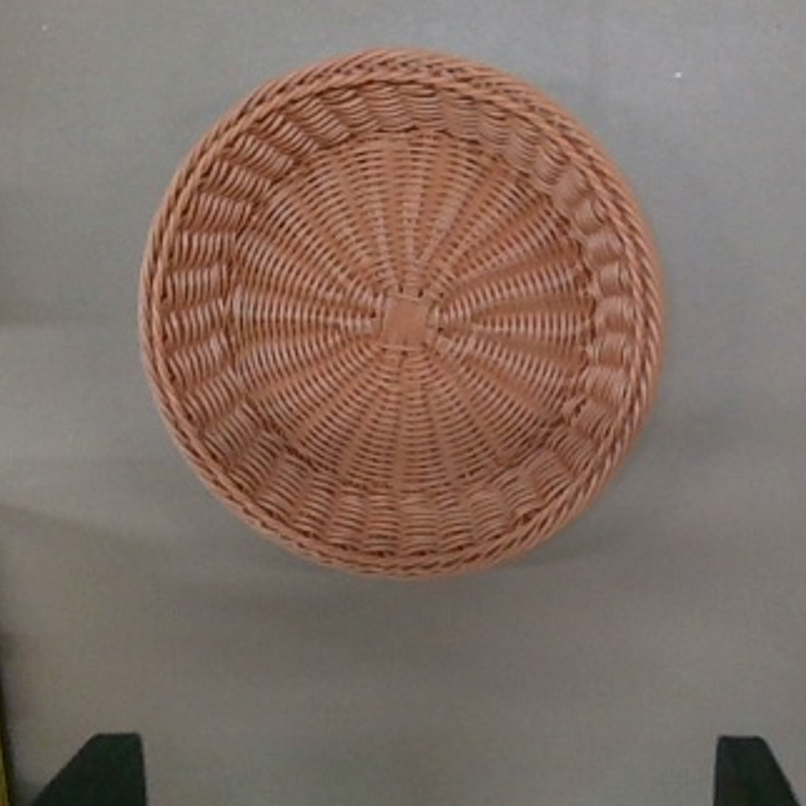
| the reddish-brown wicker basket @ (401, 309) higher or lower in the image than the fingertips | Higher |
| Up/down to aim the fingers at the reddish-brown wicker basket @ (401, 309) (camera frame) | Up |
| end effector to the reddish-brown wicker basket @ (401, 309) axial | 43.1 cm |
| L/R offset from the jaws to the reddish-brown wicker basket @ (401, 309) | 5.0 cm to the left |
